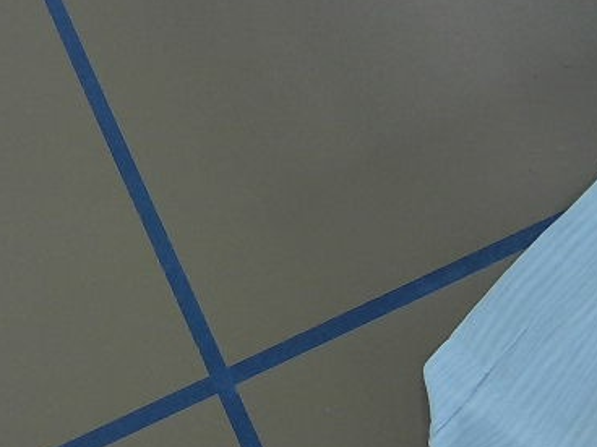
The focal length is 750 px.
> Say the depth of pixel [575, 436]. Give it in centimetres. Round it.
about 39 centimeters
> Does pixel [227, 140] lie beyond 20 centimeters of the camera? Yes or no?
yes
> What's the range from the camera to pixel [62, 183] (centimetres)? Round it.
about 42 centimeters
